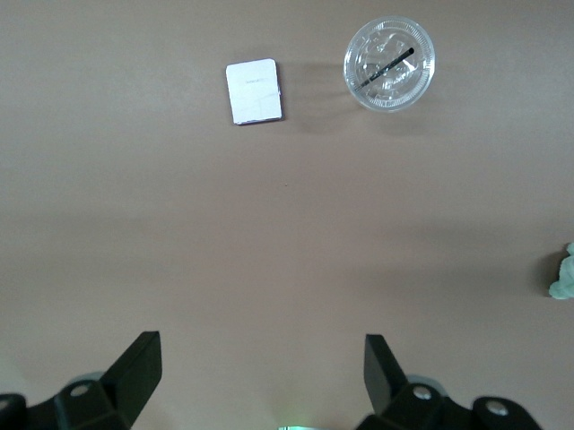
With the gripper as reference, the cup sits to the right.
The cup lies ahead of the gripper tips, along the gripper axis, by 0.232 metres.
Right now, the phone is 0.430 metres from the gripper tips.
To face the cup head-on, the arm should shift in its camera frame up.
